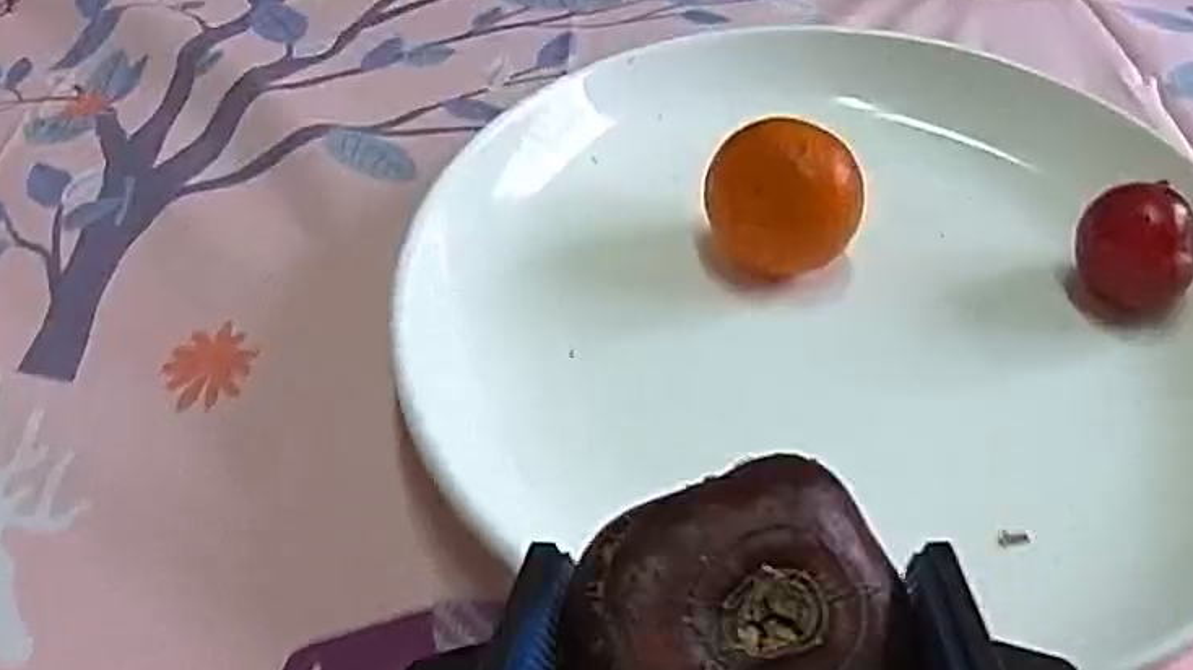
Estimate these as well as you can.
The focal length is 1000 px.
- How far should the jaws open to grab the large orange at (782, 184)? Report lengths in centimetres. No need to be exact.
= 5
